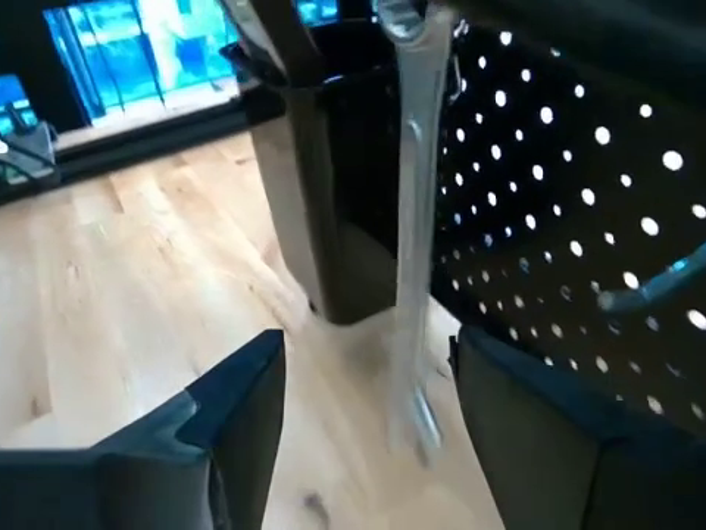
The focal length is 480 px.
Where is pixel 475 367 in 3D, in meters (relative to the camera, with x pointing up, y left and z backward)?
(-0.020, -0.023, -0.092)

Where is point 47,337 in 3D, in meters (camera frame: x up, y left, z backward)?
(-0.054, 0.227, -0.339)

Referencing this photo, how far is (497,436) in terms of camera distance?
0.279 ft

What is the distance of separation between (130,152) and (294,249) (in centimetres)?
41.2

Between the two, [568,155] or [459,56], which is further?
[459,56]

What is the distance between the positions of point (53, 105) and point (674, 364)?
3.093 ft

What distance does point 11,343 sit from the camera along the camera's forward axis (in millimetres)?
337

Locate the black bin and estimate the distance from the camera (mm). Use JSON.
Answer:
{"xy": [334, 192], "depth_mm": 202}

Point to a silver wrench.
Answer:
(415, 221)

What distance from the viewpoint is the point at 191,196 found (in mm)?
492

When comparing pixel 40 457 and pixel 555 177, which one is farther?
pixel 555 177

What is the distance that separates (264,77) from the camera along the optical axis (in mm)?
188

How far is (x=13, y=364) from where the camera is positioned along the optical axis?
0.321 meters

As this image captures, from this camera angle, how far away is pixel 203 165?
54.8 centimetres

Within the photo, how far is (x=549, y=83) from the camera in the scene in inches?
7.19

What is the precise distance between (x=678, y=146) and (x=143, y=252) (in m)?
0.394

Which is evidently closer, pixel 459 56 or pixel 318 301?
pixel 459 56

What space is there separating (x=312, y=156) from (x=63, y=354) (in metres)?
0.256

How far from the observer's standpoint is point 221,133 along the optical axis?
610 mm
